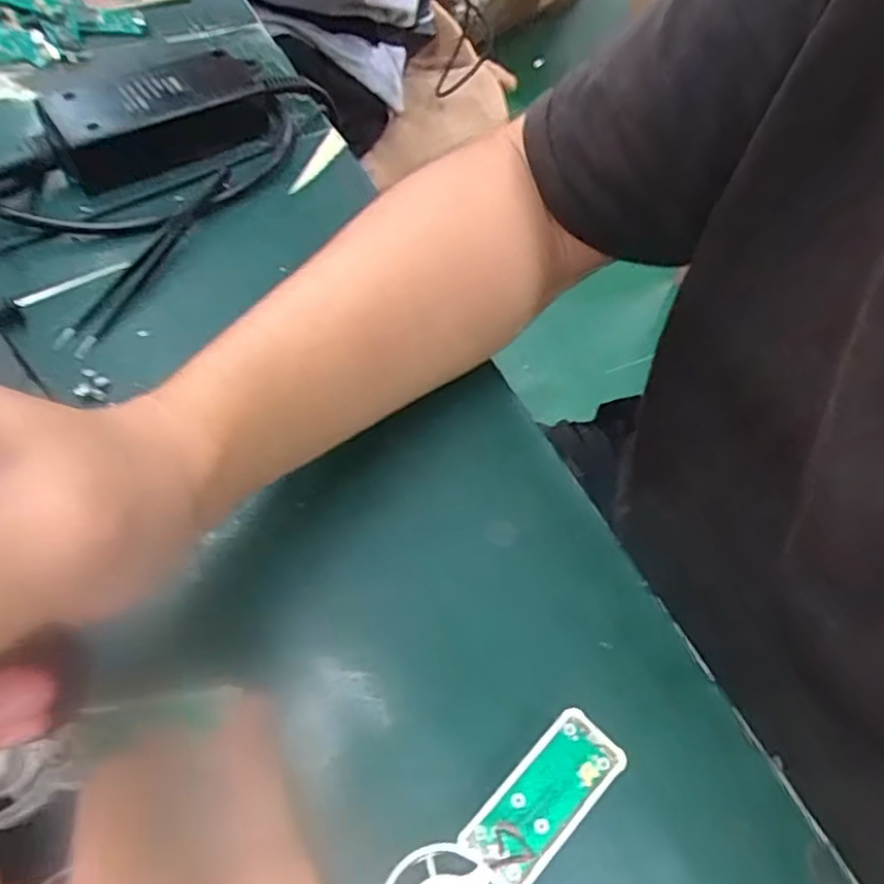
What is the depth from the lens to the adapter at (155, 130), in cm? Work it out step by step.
Opposite edges: (51, 142), (256, 74)
Actual size parallel to the image plane ≈ 12.5 cm
Size in the image = √((256 - 51)² + (142 - 74)²) = 216 px
Focal length ≈ 660 px
Distance = focal length · actual size / size in the image = 660 · 12.5 / 216 = 38.2 cm
